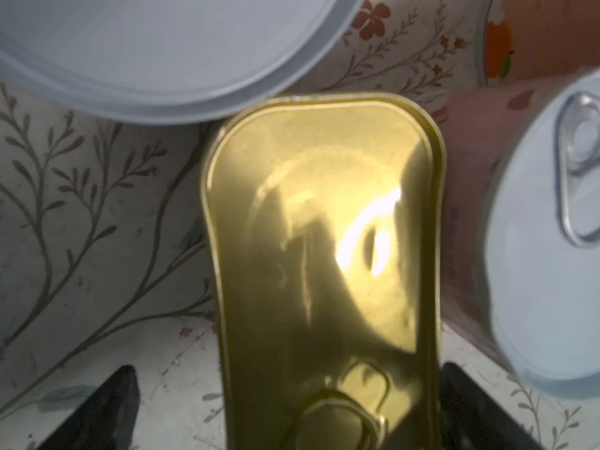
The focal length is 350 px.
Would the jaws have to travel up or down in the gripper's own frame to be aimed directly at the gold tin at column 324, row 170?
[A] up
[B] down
A
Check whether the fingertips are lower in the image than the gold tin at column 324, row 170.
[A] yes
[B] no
A
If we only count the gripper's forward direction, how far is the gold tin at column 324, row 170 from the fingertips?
0.006 metres.
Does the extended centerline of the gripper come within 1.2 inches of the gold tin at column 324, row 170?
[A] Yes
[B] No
B
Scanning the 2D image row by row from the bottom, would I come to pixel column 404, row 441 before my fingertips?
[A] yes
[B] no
A
